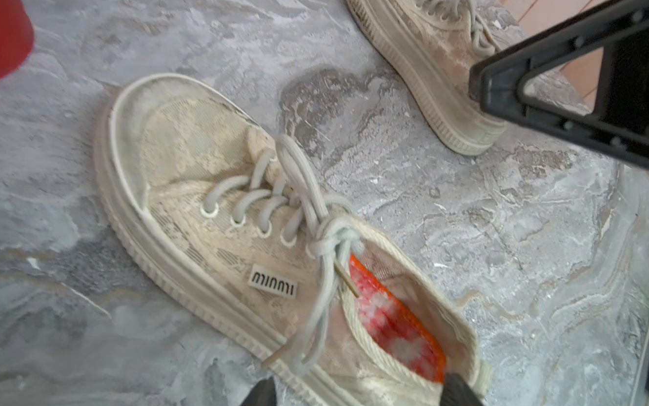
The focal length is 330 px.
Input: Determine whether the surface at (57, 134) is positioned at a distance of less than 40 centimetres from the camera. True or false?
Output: True.
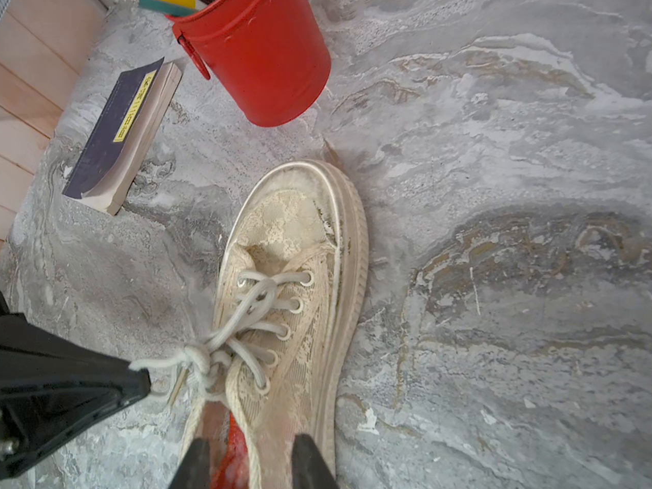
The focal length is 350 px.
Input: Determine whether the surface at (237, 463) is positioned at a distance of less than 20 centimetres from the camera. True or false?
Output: True.
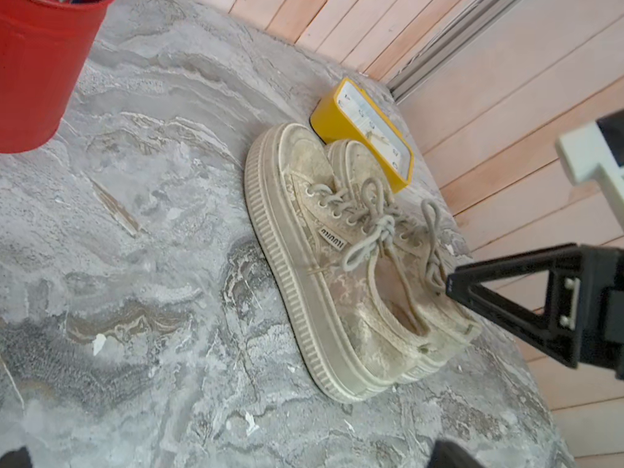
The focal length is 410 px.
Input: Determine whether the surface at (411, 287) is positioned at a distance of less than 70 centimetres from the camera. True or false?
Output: True.
